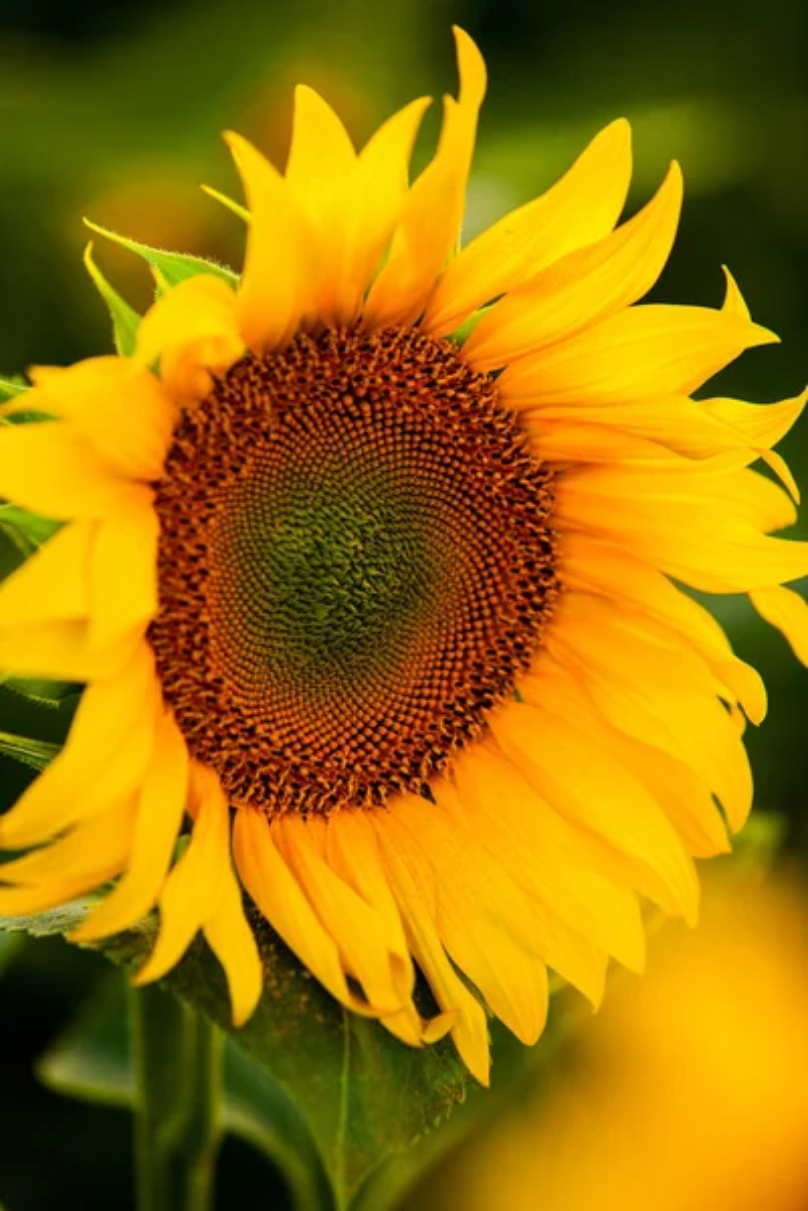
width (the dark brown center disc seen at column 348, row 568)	13.3 cm
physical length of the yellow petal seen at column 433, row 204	7.2 cm
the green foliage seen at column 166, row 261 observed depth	70.6 cm
